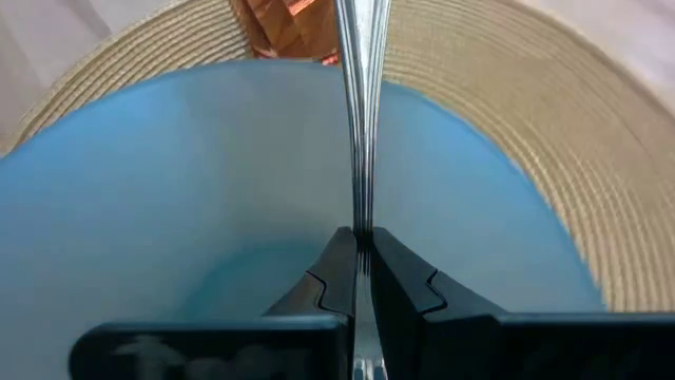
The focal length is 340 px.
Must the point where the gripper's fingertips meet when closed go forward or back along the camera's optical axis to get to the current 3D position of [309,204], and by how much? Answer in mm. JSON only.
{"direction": "forward", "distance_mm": 31}

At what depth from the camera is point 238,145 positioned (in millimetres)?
125

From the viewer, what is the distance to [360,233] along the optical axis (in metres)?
0.100

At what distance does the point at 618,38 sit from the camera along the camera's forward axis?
21.6 centimetres

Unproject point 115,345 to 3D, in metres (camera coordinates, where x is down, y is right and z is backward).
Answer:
(0.015, -0.021, -0.033)

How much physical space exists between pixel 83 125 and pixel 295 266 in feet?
0.294

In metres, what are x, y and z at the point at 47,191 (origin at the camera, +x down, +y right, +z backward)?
(0.001, -0.083, -0.098)

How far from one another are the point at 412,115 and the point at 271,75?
0.156 feet

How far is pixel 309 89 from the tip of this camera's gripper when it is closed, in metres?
0.056

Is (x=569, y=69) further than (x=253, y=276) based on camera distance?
Yes

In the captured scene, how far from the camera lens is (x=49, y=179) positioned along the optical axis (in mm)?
98

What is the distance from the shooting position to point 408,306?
0.066m

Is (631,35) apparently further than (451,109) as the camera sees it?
Yes

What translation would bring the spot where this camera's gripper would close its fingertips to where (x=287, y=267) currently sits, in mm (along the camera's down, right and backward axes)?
(15, -31, -37)

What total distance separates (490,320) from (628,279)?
0.158m

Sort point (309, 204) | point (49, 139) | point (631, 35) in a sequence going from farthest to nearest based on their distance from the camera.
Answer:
point (631, 35) > point (309, 204) > point (49, 139)

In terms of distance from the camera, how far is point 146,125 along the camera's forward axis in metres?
0.110

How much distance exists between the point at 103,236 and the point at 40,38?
16.6cm

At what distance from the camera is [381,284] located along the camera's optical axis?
86 mm

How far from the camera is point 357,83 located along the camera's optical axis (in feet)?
0.294

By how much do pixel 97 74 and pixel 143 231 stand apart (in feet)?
0.393

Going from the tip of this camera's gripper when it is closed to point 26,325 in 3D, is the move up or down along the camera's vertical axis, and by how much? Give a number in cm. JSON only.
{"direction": "down", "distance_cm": 2.0}

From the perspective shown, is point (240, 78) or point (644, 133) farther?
point (644, 133)

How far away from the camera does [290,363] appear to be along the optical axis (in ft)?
0.113

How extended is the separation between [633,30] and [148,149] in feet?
0.952

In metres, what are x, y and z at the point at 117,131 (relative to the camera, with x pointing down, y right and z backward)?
(-0.018, -0.068, -0.106)

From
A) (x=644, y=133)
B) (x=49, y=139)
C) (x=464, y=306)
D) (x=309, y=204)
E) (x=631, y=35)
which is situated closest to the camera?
(x=464, y=306)
